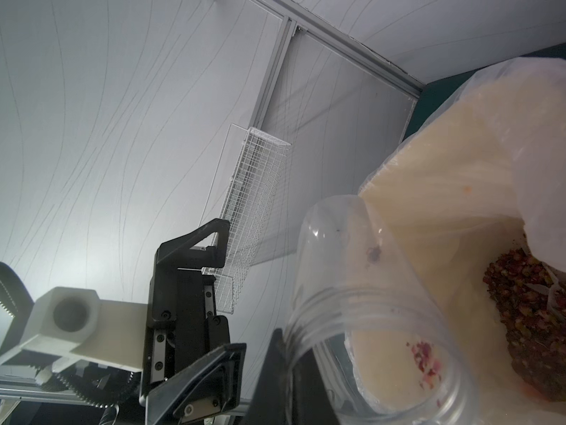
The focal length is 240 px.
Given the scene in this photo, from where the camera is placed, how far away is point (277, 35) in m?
0.558

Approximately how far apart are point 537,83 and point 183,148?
59.2cm

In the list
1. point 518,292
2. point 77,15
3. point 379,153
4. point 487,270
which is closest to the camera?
point 518,292

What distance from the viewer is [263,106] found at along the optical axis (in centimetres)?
57.6

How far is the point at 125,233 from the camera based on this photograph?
0.586 m

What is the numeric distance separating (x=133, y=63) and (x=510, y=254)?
0.752 meters

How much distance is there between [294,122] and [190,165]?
0.916ft

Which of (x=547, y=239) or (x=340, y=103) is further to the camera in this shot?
(x=340, y=103)

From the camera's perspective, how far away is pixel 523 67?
13.2 centimetres

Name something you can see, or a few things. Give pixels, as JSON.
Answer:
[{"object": "tilted jar", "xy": [361, 323]}]

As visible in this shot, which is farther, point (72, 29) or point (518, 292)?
point (72, 29)

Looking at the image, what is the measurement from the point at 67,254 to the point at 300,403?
719 millimetres

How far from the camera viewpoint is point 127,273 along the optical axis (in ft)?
1.983

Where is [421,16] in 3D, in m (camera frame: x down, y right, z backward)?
(-0.349, 0.264, -0.441)

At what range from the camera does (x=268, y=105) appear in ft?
1.902

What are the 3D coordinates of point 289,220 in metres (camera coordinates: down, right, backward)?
(0.020, 0.020, -0.665)

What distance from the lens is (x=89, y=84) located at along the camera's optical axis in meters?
0.509

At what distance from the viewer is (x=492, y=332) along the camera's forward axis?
0.296m
